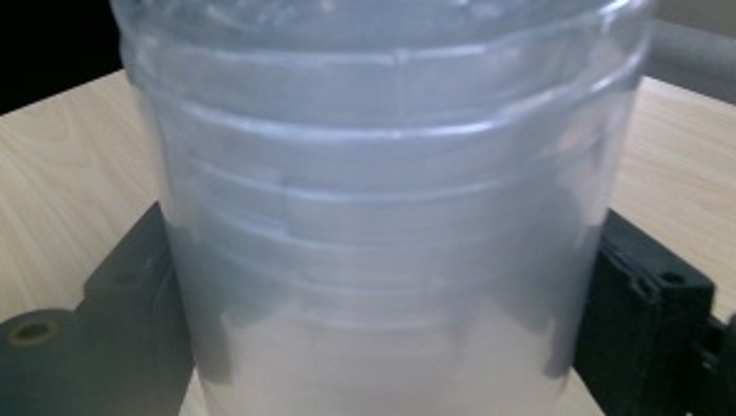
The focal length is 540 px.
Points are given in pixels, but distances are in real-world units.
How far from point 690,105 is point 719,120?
2.2cm

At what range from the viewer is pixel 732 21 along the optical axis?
1.480 m

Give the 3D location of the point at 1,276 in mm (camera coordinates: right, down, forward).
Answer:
(-194, 36, 270)

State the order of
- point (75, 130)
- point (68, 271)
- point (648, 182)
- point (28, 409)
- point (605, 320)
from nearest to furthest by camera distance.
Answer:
point (28, 409) < point (605, 320) < point (68, 271) < point (648, 182) < point (75, 130)

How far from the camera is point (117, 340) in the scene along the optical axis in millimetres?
70

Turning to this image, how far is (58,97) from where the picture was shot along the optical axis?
0.412 metres

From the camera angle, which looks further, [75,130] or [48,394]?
[75,130]

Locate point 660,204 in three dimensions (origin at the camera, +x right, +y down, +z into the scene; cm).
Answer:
(15.7, -0.2, 30.2)

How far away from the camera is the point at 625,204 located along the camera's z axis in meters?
0.302

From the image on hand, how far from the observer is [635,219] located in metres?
0.293

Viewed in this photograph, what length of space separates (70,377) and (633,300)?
7.1cm

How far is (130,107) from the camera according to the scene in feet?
1.294

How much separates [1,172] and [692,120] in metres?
0.456

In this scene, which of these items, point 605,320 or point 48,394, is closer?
point 48,394

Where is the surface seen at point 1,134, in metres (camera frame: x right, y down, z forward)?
(-0.270, -0.054, 0.374)

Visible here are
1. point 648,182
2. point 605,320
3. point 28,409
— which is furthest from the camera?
point 648,182

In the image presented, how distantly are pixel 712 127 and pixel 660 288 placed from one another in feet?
1.120

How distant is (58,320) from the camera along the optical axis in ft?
0.211

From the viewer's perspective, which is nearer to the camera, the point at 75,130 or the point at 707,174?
the point at 707,174

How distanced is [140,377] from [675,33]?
1.871 metres

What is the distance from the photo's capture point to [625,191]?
12.17 inches

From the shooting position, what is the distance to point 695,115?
0.368m
